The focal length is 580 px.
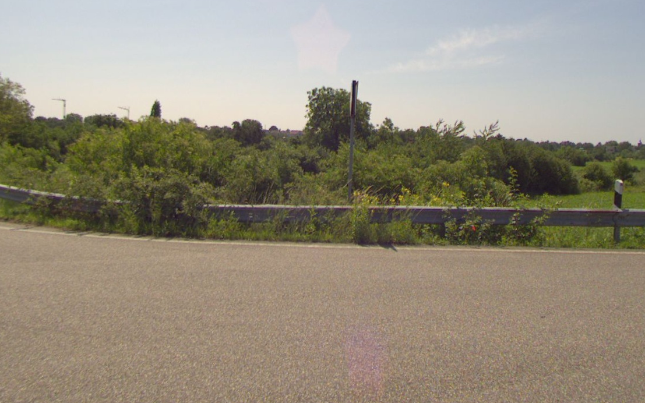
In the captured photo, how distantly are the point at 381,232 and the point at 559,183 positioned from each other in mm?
78273

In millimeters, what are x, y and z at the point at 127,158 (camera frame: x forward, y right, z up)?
(15505, -5318, 1139)

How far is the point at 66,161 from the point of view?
1557 centimetres

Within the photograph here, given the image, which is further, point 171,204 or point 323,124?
point 323,124

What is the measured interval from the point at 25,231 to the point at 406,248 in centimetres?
674

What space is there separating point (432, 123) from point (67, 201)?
56.8m

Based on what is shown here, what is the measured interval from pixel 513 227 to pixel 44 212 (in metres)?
9.16

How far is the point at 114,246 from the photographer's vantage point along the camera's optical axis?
8.84m

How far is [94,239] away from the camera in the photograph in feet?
31.0

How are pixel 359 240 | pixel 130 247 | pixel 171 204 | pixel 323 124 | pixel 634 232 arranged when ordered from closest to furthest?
pixel 130 247
pixel 359 240
pixel 171 204
pixel 634 232
pixel 323 124

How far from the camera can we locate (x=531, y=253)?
884 centimetres

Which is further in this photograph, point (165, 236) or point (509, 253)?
point (165, 236)

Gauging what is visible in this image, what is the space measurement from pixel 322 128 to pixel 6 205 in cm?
6627

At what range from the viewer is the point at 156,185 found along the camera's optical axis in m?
10.2

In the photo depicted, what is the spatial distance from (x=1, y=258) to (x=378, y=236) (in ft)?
18.6

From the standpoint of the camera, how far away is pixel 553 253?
29.2ft

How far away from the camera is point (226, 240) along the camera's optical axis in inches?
370

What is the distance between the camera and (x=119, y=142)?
15.9 meters

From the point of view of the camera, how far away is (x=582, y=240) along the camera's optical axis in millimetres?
10877

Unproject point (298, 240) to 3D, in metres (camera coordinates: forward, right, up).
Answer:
(9.60, -0.41, -0.60)

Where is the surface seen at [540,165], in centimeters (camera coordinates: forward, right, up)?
(7786, 2892, 472)

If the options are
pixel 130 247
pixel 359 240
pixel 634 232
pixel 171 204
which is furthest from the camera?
pixel 634 232

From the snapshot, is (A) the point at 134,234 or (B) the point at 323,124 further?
(B) the point at 323,124
